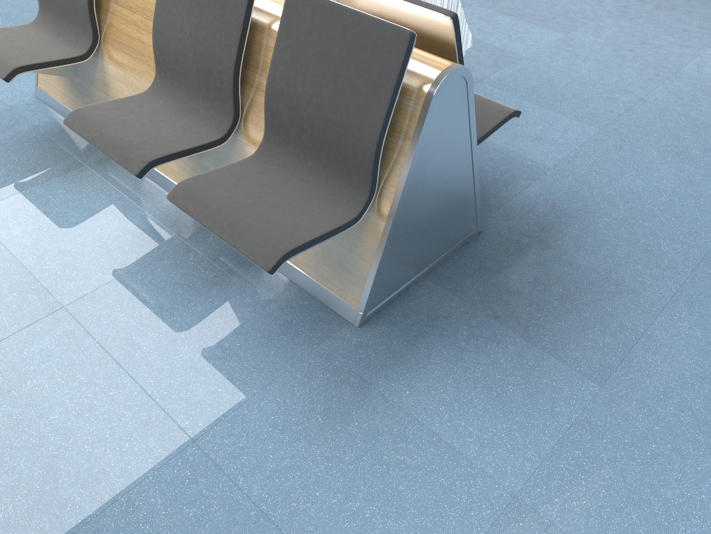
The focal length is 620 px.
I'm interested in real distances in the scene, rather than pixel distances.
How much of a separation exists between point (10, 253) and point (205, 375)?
975mm

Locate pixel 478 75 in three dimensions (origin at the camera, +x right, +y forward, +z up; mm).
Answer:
(698, 3507, 1089)

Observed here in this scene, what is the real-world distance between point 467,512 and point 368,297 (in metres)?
0.72

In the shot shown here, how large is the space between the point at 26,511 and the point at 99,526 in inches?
7.9

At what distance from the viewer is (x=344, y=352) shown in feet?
6.48

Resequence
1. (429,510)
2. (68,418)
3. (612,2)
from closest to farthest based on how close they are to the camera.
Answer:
(429,510) < (68,418) < (612,2)

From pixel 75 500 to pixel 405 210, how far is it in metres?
1.22

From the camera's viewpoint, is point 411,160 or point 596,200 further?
point 596,200

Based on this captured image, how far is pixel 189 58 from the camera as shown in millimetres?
2234

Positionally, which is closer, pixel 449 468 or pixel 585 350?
pixel 449 468

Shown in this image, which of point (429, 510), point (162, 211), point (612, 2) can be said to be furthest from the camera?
point (612, 2)

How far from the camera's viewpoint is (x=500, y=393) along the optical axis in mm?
1874

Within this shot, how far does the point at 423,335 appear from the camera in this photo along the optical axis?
80.2 inches

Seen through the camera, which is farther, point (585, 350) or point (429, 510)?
point (585, 350)

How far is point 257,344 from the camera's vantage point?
78.2 inches

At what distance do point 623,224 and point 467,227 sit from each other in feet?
2.27

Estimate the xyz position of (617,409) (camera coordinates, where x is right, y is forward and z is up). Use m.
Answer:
(0.78, 1.84, -0.42)

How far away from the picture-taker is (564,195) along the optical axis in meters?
2.65

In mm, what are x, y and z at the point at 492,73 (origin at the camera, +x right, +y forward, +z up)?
(787, 3532, 1109)

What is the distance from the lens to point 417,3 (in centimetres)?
181

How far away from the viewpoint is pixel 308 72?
74.2 inches

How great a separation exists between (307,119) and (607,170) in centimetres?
157

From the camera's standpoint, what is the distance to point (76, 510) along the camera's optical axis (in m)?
1.56
